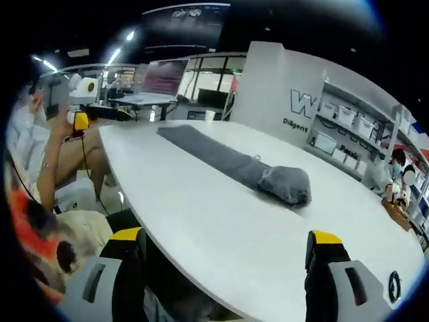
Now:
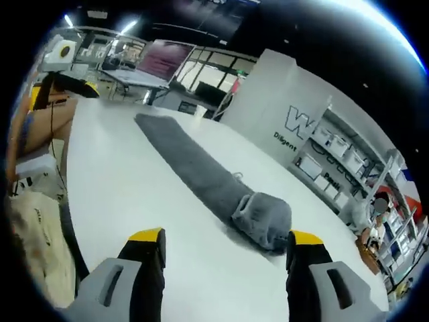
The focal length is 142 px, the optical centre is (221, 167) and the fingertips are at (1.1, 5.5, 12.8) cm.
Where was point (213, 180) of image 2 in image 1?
[237, 163]
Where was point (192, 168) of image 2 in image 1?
[218, 158]
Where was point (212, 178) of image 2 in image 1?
[235, 162]
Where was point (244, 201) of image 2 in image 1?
[265, 173]
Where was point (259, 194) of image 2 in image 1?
[278, 167]
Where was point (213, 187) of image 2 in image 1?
[238, 167]
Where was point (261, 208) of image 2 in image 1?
[281, 175]
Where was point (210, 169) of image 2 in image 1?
[232, 156]
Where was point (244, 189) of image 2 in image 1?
[264, 166]
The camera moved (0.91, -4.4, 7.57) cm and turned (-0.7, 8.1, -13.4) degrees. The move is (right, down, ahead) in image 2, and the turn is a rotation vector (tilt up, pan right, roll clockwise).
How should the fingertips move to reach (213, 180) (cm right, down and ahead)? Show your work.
Match in image 1: (237, 163)
Lens distortion: small
With the camera's turn undone = (237, 163) rotated by (0.7, -8.1, 13.4) degrees = (218, 163)
Parallax in y = 163 − 180 = -17 px
Pixels from centre = 163 − 167 = -4 px
Depth = (focal length × move down − pixels from centre × move ahead) / parallax = (142 × (-4.4) − (-4) × 7.57) / (-17) = (-624.8 − (-30.28)) / (-17) = -594.52 / (-17) = 35.0 cm
Right of the camera = (x − centre x) × depth / focal length = (213 − 221) × 35.0 / 142 = -2.0 cm
Down from the camera = (y − centre y) × depth / focal length = (180 − 167) × 35.0 / 142 = 3.2 cm
Offset = (right, down, depth) − fingertips = (-2.0, 3.2, 35.0) − (1.1, 5.5, 12.8) = (-3.1, -2.3, 22.2) cm
Is that point where the fingertips would close? no
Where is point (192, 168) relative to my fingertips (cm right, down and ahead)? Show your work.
Match in image 1: (218, 158)
Lens distortion: small
With the camera's turn undone = (218, 158) rotated by (0.7, -8.1, 13.4) degrees = (200, 153)
Parallax in y = 153 − 168 = -15 px
Pixels from centre = 153 − 167 = -14 px
Depth = (focal length × move down − pixels from centre × move ahead) / parallax = (142 × (-4.4) − (-14) × 7.57) / (-15) = (-624.8 − (-105.98)) / (-15) = -518.82 / (-15) = 34.6 cm
Right of the camera ≈ -7.3 cm
Down from the camera ≈ 0.4 cm
Offset = (right, down, depth) − fingertips = (-7.3, 0.4, 34.6) − (1.1, 5.5, 12.8) = (-8.4, -5.1, 21.8) cm
Is that point where the fingertips would close? no
